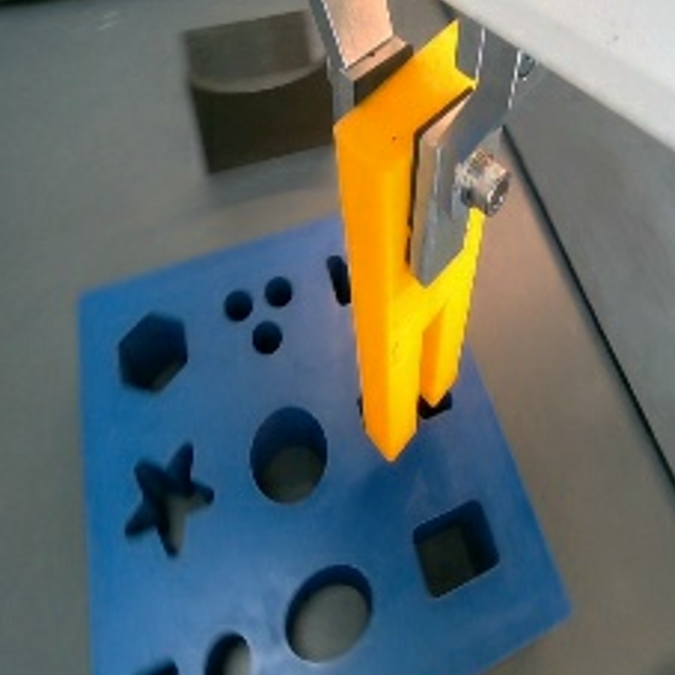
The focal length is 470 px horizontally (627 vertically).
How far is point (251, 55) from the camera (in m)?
0.445
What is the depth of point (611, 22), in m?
0.064
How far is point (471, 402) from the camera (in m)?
0.284
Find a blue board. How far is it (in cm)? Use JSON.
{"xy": [194, 393], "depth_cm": 27.3}
